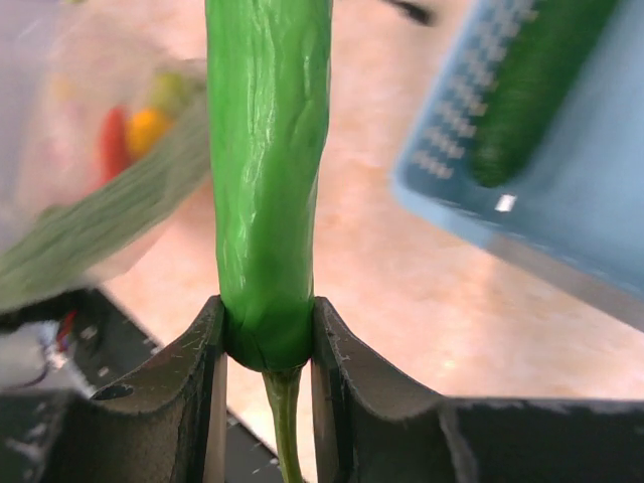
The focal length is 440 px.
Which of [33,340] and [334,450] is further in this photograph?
[33,340]

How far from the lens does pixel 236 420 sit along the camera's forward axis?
0.408 meters

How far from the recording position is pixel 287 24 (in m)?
0.097

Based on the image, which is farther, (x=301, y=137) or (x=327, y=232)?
(x=327, y=232)

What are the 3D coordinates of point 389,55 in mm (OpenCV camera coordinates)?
(53, -146, 348)

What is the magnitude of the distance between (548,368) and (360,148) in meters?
0.205

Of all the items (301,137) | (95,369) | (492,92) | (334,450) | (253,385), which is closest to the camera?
(334,450)

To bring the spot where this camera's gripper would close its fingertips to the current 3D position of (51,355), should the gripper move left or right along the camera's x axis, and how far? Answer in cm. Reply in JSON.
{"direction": "left", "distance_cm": 36.8}

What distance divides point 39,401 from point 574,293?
8.73 inches

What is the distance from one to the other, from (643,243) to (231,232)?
25.2 centimetres

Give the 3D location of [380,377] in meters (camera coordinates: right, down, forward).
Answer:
(0.011, 0.025, 0.082)

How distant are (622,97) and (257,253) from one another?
0.862ft

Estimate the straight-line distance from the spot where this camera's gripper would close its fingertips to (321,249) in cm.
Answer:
22.5

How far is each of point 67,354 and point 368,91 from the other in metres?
0.515

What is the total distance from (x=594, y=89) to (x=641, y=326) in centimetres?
15.5

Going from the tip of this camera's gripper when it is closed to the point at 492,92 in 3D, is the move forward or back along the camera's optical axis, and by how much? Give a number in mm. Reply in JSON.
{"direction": "forward", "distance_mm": 119}

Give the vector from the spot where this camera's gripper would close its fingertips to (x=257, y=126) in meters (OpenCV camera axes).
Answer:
(0.001, -0.049, -0.045)

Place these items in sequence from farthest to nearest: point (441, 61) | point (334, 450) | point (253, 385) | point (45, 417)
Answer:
point (253, 385) → point (441, 61) → point (334, 450) → point (45, 417)

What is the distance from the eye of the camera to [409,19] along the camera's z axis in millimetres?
341

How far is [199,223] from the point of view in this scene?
0.448 metres

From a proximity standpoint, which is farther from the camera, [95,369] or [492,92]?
[95,369]

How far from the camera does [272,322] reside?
118 millimetres

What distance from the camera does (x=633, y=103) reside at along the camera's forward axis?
0.871ft

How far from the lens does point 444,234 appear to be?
319mm

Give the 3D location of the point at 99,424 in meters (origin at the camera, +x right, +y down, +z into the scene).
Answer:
(-0.020, 0.016, 0.037)

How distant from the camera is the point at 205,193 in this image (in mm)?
448

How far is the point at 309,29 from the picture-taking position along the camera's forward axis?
0.098 meters
